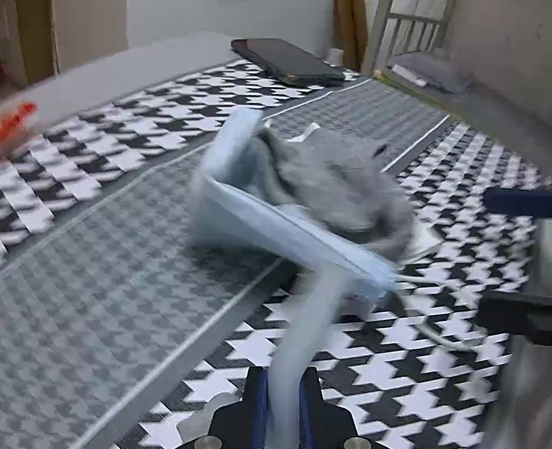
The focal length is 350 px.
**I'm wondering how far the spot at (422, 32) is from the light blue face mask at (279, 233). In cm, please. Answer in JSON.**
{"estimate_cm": 190.2}

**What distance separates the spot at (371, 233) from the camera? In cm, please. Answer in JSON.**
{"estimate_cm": 15.3}

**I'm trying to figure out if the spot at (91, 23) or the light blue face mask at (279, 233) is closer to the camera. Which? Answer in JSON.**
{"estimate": "light blue face mask at (279, 233)"}

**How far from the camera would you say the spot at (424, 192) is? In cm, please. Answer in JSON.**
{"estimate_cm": 23.4}

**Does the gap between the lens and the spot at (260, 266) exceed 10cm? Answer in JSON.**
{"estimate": true}

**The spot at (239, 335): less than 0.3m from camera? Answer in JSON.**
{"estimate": true}

